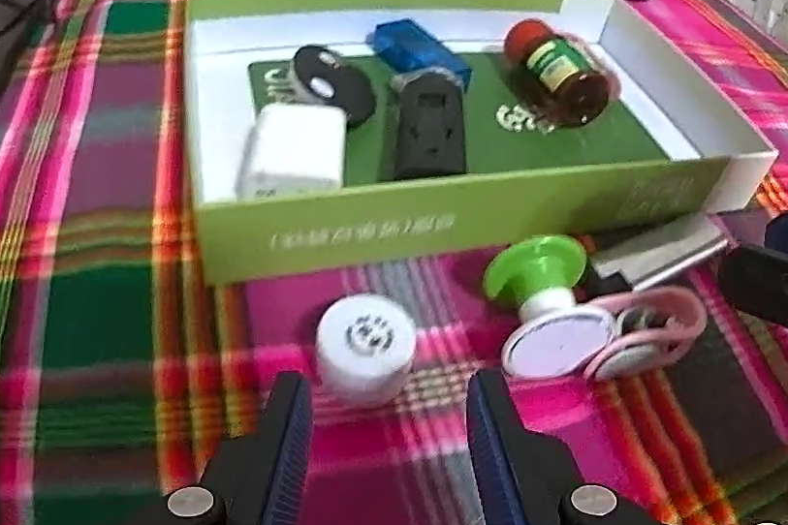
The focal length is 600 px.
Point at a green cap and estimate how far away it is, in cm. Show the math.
Location: (537, 278)
Endpoints: (482, 285), (586, 254)
Size in the image = √((586 - 482)² + (285 - 254)²) = 109 px
Actual size ≈ 3.4 cm
Depth = focal length · actual size / size in the image = 600 · 3.4 / 109 = 18.7 cm
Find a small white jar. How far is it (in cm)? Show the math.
Location: (365, 348)
Endpoints: (353, 404), (375, 295)
Size in the image = √((375 - 353)² + (404 - 295)²) = 111 px
Actual size ≈ 3.1 cm
Depth = focal length · actual size / size in the image = 600 · 3.1 / 111 = 16.8 cm
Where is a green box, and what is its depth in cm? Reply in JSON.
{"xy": [463, 224], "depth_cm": 19.5}
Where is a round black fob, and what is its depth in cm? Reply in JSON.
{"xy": [330, 75], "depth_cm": 23.9}
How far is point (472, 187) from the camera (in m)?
0.182
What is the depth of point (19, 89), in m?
0.249
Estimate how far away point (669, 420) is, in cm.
16.9
